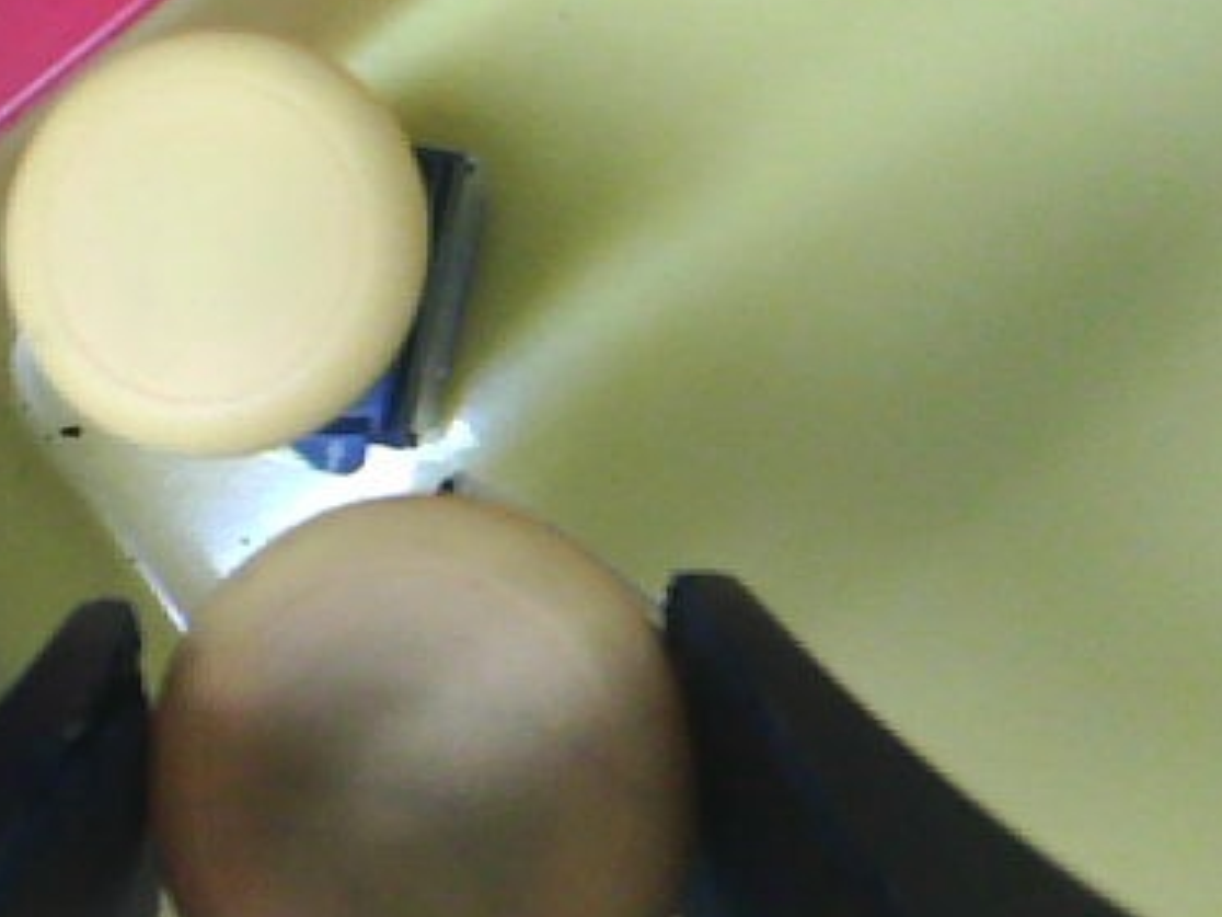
### Before I do anything, I need to know how wide the yellow button at [215, 208] is.
3.8 centimetres

